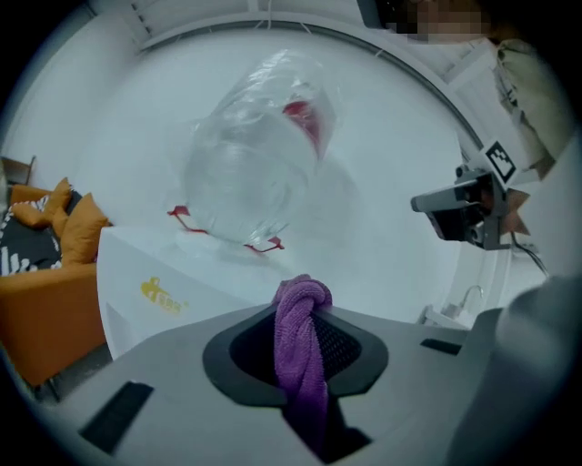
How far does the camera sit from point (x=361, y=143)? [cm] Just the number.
51.7
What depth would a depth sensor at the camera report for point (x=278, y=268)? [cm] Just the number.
47.7
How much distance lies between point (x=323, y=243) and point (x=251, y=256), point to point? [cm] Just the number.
26.2
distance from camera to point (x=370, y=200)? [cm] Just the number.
51.5
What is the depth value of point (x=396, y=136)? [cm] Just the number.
53.5
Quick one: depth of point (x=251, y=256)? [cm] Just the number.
46.8
